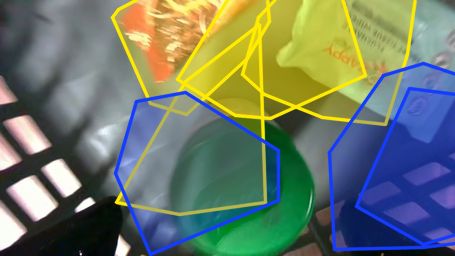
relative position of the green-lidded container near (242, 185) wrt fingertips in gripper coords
Right: 0.7 centimetres; up: 0.5 centimetres; forward: 0.9 centimetres.
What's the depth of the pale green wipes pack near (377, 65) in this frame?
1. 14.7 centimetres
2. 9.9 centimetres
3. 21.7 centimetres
1.
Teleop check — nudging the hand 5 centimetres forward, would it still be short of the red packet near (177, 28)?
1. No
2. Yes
2.
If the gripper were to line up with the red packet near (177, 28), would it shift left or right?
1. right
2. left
2.
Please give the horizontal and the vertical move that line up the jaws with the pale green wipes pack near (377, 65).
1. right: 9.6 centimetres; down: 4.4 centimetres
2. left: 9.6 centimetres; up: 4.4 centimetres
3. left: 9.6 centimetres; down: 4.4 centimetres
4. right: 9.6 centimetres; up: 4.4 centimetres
4.
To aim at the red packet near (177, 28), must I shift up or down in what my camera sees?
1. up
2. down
1.
